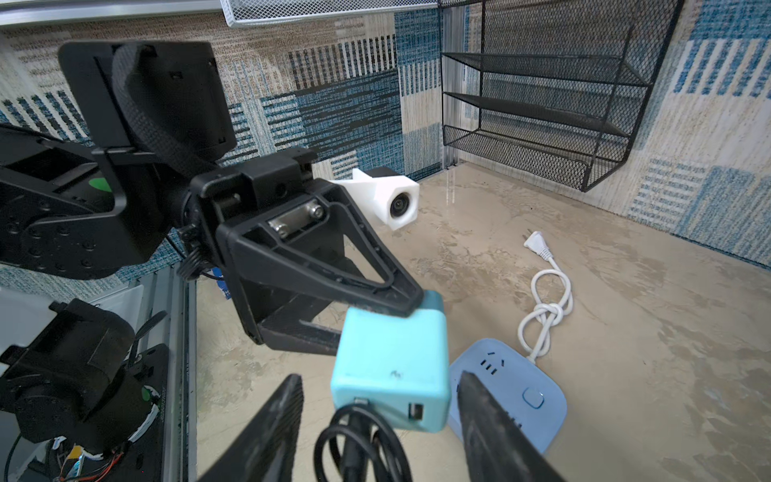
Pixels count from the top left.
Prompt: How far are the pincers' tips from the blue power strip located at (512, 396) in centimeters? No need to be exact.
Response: Around 22 centimeters, I'd say.

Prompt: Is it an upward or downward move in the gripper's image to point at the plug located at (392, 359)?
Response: Camera frame says up.

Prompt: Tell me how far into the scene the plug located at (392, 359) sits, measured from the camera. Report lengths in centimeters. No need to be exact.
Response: Approximately 9 centimeters.

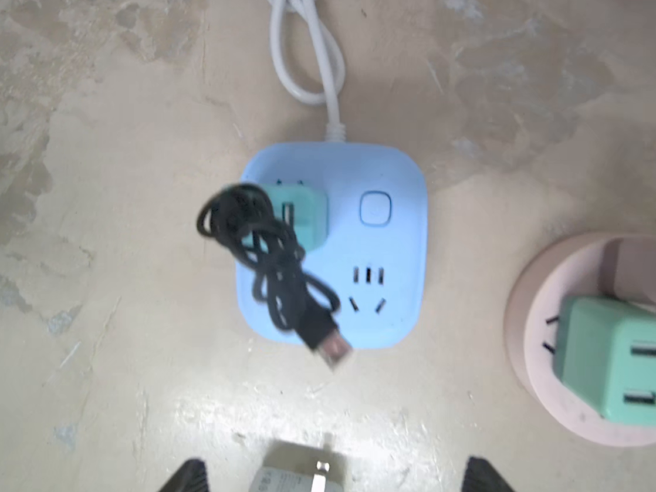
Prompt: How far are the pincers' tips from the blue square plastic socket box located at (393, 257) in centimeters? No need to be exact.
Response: Around 12 centimeters, I'd say.

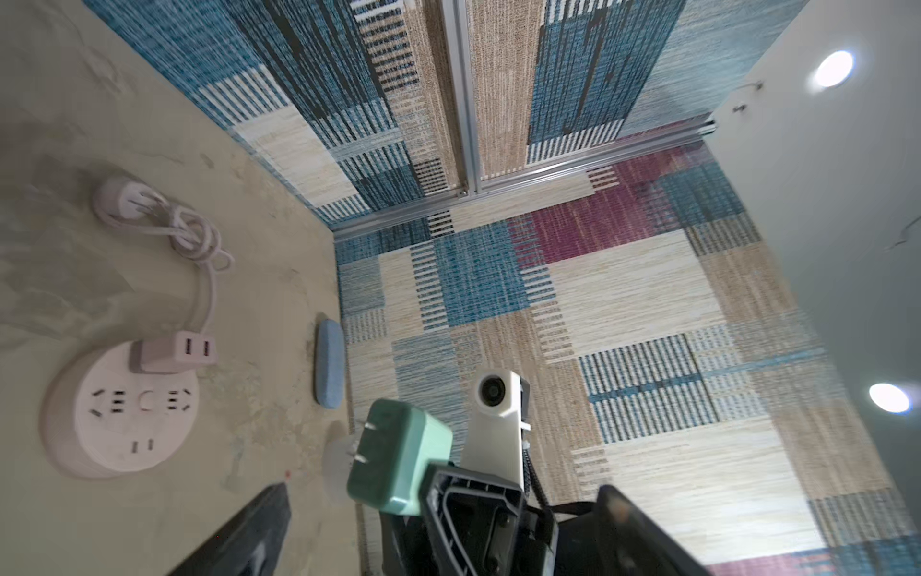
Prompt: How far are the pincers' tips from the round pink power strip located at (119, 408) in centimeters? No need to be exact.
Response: Around 31 centimeters, I'd say.

